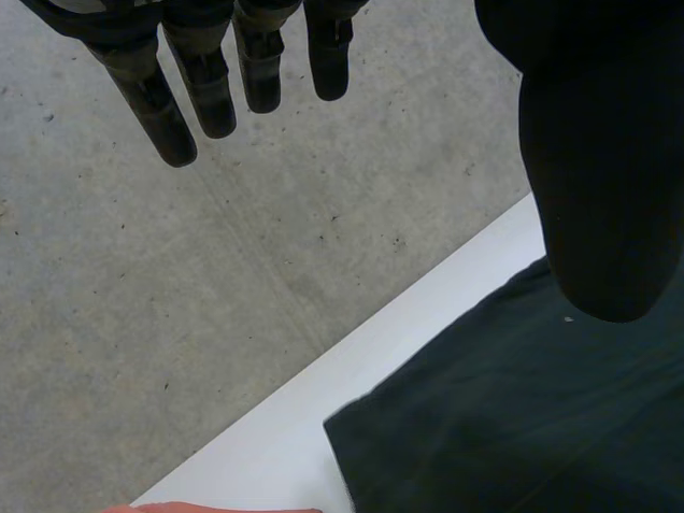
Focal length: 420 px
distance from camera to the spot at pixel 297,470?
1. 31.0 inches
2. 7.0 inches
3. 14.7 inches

3

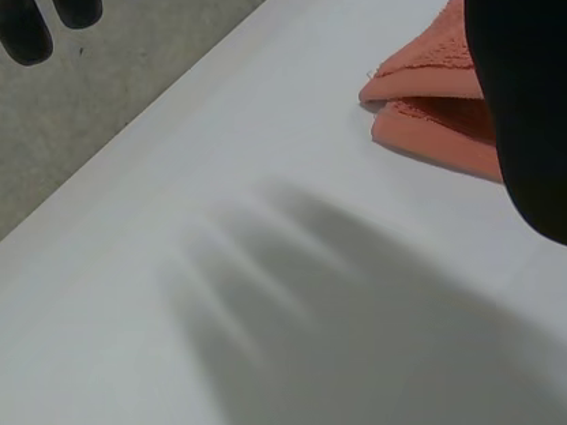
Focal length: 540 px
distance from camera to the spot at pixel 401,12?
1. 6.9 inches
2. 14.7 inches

2

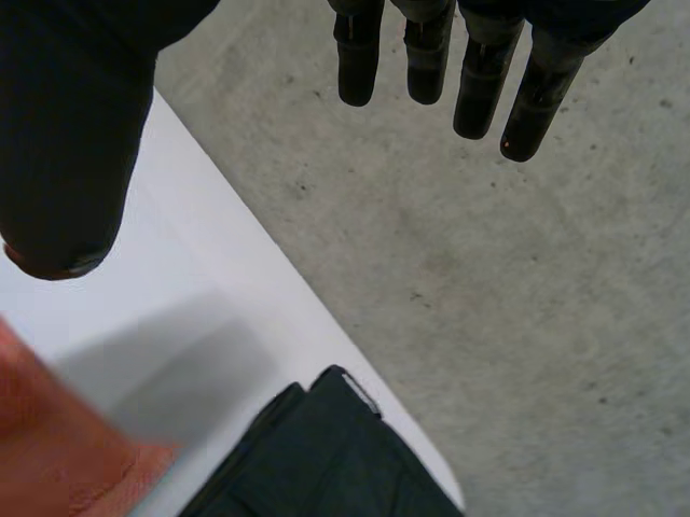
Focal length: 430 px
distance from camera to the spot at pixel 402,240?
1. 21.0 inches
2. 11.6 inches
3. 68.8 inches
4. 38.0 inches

1

